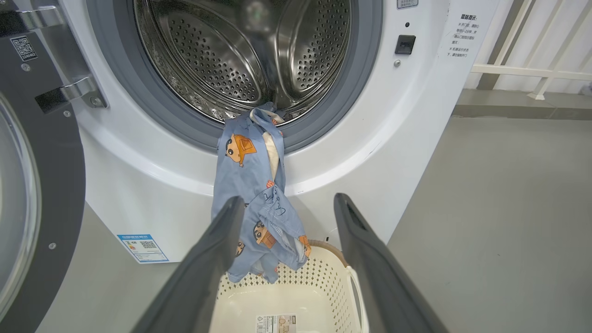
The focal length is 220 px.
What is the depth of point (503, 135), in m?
1.003
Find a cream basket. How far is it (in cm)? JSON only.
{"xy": [311, 292], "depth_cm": 45.4}
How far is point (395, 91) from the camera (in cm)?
29.8
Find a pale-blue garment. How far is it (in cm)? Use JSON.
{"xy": [243, 169], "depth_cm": 32.0}
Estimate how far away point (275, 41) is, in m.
0.529
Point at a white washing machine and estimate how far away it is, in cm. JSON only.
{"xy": [138, 70], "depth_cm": 26.2}
